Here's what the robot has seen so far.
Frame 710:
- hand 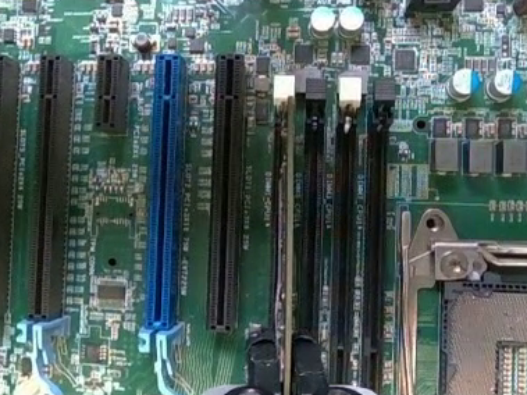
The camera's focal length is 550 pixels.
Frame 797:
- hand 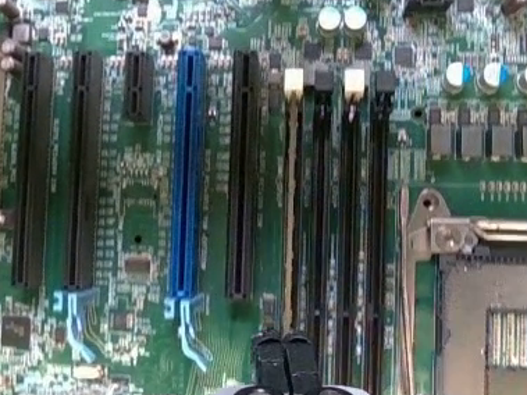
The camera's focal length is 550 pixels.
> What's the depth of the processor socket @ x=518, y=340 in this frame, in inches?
Approx. 7.6 inches
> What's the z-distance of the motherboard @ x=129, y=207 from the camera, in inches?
Approx. 8.1 inches
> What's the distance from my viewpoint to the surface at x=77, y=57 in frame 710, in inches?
Approx. 7.5 inches
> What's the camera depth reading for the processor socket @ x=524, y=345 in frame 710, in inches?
Approx. 6.9 inches
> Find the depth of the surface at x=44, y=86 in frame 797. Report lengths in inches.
Approx. 8.1 inches
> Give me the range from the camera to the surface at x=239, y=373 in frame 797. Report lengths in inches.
Approx. 7.9 inches
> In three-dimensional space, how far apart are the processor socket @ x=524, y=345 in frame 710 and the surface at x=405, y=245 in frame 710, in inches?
Approx. 1.9 inches
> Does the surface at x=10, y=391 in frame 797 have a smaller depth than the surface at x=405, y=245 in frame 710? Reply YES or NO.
NO
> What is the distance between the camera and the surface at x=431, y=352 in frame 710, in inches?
Approx. 6.9 inches
